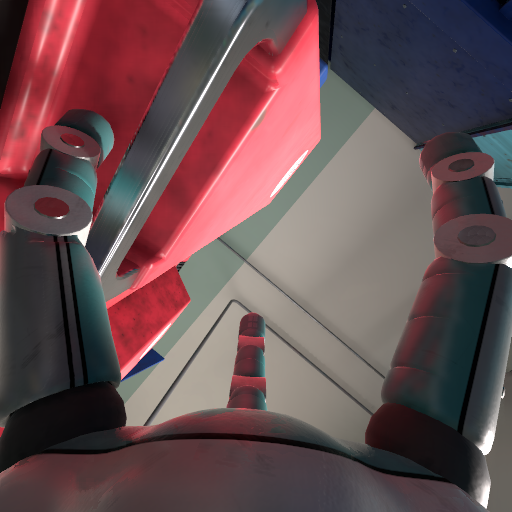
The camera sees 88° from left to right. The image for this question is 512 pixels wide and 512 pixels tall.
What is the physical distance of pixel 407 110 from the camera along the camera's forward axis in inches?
41.30

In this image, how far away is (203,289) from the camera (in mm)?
1868

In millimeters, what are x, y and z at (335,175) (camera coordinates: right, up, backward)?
(435, 440, -1448)

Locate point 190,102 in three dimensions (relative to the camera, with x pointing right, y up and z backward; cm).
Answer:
(-1.9, 4.4, -7.6)

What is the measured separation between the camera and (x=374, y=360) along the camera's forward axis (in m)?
1.732

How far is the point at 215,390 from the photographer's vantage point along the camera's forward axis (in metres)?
2.134

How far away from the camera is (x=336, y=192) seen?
147.4 centimetres

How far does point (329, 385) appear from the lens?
6.136ft

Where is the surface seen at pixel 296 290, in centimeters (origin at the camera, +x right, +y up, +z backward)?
(26.1, -22.3, -170.8)

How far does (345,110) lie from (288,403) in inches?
77.96

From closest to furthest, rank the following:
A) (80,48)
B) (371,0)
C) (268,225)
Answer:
(80,48), (371,0), (268,225)

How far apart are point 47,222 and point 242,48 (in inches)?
2.73

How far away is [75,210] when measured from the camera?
70 mm

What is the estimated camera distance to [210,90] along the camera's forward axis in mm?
76

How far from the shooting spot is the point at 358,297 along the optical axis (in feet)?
5.339

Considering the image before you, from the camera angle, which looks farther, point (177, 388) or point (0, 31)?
point (177, 388)

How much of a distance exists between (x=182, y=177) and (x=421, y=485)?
0.130 metres

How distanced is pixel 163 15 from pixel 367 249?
158.2cm

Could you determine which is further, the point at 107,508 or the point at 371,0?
the point at 371,0

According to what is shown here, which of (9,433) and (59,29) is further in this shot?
(59,29)

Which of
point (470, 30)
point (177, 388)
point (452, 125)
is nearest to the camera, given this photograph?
point (470, 30)

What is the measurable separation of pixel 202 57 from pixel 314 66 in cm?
8.2

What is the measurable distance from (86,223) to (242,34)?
2.55 inches
